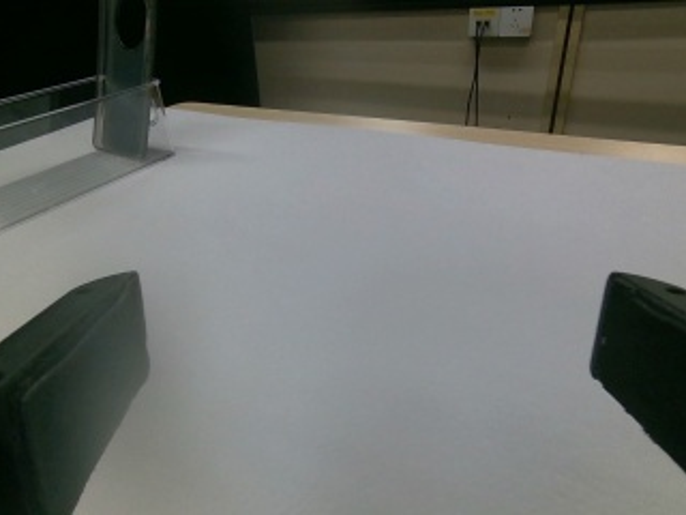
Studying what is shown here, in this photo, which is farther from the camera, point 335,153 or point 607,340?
point 335,153

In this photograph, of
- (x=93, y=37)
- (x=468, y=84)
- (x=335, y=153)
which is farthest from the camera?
(x=468, y=84)

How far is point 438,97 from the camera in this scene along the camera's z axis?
1514 mm

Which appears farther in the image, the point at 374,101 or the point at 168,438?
the point at 374,101

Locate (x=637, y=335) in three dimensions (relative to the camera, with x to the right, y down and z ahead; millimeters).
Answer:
(52, 14, 84)

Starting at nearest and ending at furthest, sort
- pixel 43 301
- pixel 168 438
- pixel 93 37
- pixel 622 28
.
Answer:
pixel 168 438
pixel 43 301
pixel 93 37
pixel 622 28

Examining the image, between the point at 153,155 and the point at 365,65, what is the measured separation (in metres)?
1.249

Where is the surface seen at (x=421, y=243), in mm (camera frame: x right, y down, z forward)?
(49, -9, 298)

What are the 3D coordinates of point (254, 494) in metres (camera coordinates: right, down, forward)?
(-0.032, 0.084, 0.164)

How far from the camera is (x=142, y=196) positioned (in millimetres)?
388

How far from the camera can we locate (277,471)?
0.171 metres

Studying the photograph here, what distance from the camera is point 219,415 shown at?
19.4 centimetres

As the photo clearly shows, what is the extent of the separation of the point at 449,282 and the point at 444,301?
0.018 meters

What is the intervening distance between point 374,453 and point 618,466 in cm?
8.5

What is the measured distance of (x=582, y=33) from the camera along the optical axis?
1297 millimetres

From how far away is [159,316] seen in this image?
0.823 ft

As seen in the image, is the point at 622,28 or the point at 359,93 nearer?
the point at 622,28

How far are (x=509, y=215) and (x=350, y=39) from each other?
4.561ft

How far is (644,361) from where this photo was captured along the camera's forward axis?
8.3 centimetres

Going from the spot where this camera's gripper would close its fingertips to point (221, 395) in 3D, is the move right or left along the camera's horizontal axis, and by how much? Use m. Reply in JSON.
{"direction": "left", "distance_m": 0.058}

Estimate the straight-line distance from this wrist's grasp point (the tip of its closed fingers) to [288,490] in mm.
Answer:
94

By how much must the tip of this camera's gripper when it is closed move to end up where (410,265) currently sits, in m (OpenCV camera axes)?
(0.035, -0.004, 0.166)

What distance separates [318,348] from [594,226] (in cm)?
19.8

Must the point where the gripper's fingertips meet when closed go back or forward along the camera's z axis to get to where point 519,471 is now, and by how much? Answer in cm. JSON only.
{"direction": "forward", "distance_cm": 5.4}

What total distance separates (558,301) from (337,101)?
1535 mm

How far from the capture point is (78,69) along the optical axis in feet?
3.462

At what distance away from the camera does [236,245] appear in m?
0.311
